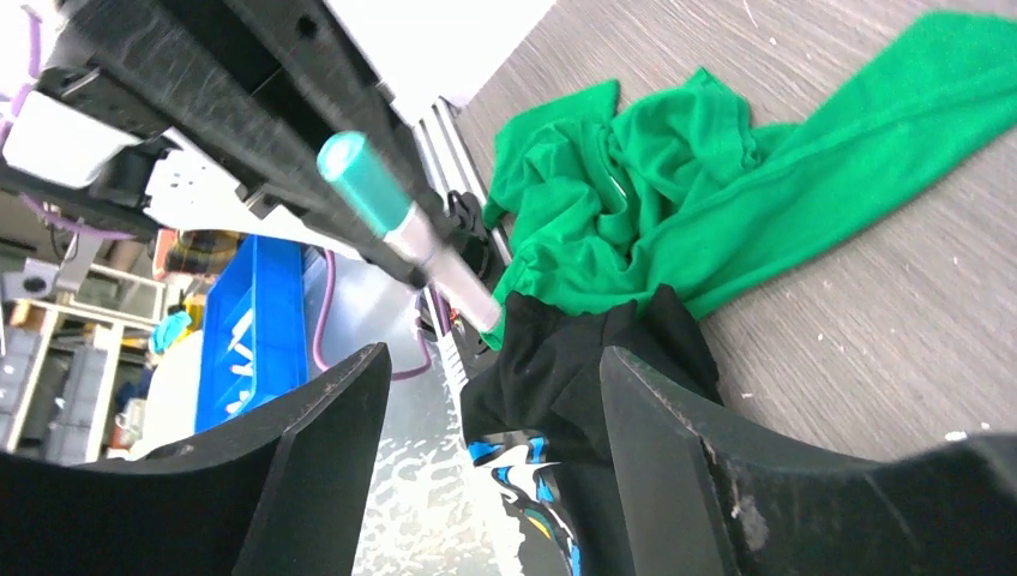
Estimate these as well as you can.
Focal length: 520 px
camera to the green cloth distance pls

405 millimeters

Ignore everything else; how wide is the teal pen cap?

14 millimeters

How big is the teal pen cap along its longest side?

30 millimeters

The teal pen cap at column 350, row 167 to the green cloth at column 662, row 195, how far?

325 millimeters

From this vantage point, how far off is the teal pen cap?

127 millimeters

